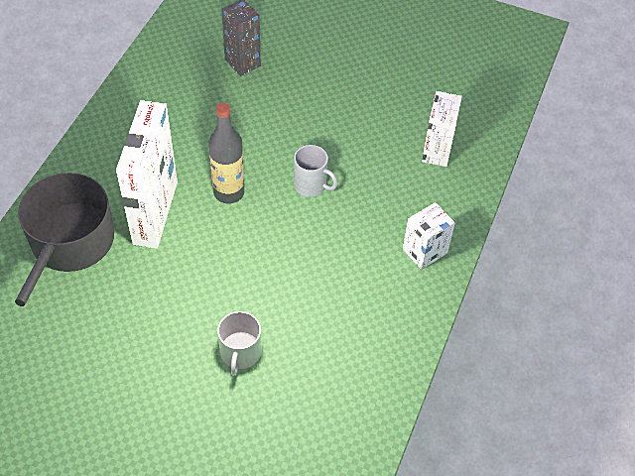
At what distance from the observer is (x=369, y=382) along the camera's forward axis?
2.113 meters

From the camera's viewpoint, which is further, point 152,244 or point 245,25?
point 245,25

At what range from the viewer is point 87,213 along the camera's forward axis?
2336 mm

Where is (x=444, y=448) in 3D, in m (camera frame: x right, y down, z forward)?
(0.356, 0.589, 2.751)

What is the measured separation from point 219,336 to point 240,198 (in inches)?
17.18

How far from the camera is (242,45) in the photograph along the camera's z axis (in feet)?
8.269

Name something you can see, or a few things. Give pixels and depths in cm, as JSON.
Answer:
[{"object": "pot", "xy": [64, 221], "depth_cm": 232.1}, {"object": "mug", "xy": [315, 178], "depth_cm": 233.2}]

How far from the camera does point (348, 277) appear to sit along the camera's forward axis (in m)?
2.262

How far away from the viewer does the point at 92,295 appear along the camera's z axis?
221.5 centimetres

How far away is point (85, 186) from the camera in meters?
2.293

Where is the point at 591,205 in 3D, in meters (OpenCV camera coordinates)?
(0.905, -0.106, 3.247)

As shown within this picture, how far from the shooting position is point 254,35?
2.522 m

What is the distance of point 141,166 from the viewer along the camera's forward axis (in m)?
2.066

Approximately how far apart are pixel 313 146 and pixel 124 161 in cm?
48.6

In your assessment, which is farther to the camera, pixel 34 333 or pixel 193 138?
pixel 193 138

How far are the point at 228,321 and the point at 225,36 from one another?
0.833m

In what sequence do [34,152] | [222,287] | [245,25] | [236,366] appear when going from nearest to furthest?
[236,366]
[222,287]
[245,25]
[34,152]

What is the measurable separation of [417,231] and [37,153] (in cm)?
162.5
